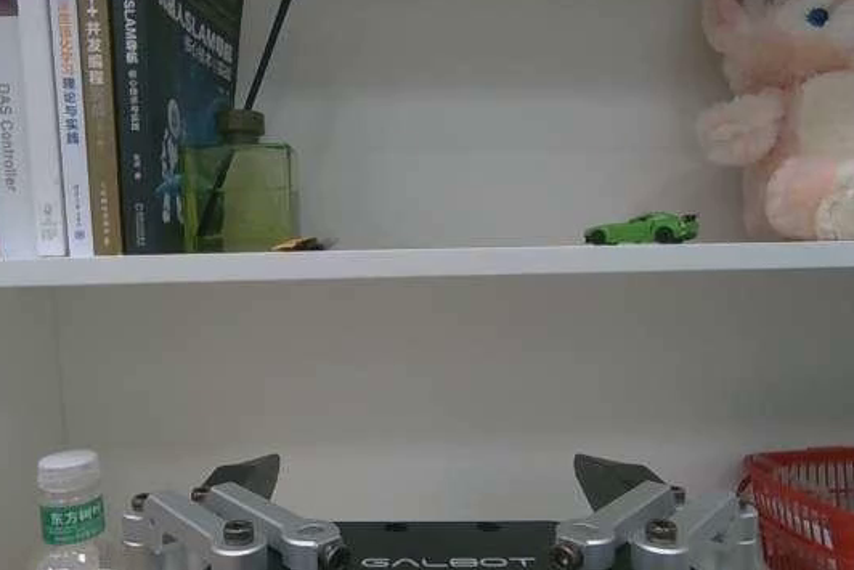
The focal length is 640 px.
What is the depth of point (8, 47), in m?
0.441
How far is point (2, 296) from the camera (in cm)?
54.3
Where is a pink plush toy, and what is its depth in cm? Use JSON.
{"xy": [808, 40], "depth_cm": 55.2}
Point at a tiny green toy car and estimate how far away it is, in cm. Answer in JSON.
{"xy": [658, 225], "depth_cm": 46.3}
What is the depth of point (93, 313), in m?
0.644
